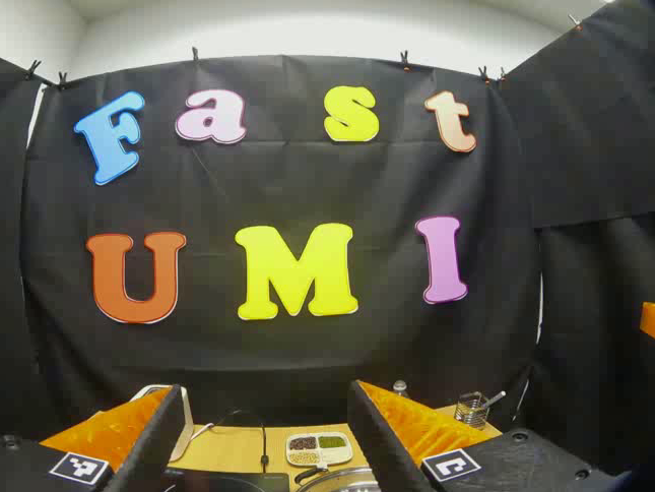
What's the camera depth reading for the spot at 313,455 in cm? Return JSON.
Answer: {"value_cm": 56.3}
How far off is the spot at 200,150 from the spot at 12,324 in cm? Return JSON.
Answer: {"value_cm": 84.2}
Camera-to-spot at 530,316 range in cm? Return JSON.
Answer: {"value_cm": 89.3}
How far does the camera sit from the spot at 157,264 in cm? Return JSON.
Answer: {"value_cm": 80.7}
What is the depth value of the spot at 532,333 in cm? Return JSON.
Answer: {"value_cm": 88.7}
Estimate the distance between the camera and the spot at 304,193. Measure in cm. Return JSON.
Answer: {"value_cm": 90.7}
